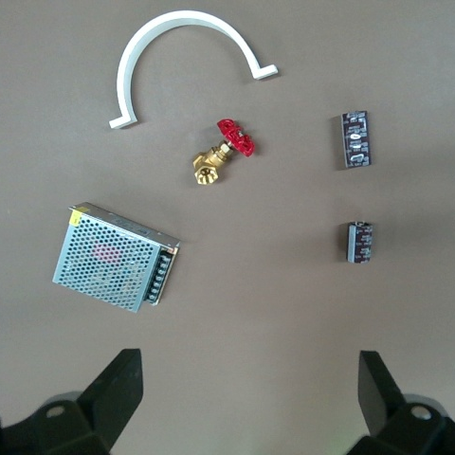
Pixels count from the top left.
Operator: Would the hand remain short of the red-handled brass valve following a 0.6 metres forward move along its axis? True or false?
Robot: false
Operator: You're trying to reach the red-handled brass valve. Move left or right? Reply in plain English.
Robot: The red-handled brass valve? left.
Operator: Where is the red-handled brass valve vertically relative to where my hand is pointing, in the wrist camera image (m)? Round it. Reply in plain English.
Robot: It's 0.12 metres up.
